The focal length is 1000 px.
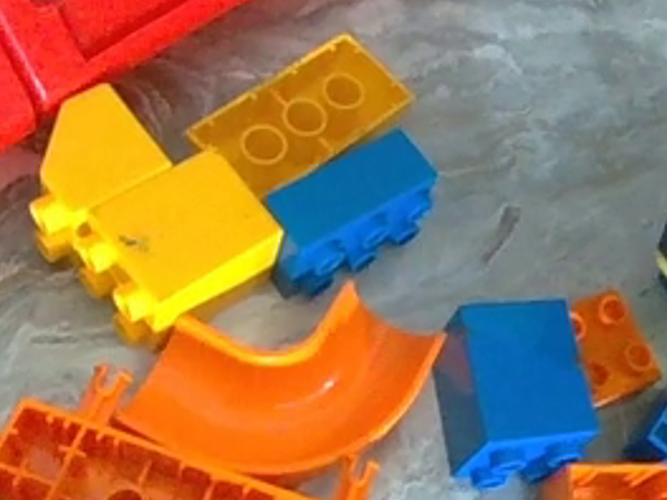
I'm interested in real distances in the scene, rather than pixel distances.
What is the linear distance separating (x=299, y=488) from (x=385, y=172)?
0.287 feet

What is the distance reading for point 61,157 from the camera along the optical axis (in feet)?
0.87

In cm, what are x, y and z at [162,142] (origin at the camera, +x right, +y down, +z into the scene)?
(-5.0, -3.3, 30.8)

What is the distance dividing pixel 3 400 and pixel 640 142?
22.0 cm

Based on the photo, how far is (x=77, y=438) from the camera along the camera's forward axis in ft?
0.79

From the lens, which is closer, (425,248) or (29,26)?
(29,26)

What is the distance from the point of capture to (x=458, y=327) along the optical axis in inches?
10.49

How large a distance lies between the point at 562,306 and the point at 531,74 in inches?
4.39

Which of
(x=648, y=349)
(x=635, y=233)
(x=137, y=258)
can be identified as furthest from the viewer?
(x=635, y=233)

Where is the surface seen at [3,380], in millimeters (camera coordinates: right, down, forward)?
(-82, 32, 268)

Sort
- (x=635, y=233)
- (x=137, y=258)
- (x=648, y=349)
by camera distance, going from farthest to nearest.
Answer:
(x=635, y=233) → (x=648, y=349) → (x=137, y=258)

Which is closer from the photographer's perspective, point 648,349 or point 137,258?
point 137,258

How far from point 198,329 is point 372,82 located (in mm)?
96

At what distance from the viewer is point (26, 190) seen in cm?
29.3

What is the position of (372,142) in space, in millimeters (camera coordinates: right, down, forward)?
(12, -31, 285)

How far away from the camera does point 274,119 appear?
0.975ft

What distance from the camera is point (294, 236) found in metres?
0.27

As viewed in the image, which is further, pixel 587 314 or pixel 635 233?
pixel 635 233

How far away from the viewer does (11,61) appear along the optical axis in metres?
0.26

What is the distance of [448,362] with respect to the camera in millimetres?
274

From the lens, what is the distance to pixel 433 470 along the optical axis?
0.28 meters

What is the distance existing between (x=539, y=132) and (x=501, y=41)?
0.04 metres

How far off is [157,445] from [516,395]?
0.09 meters
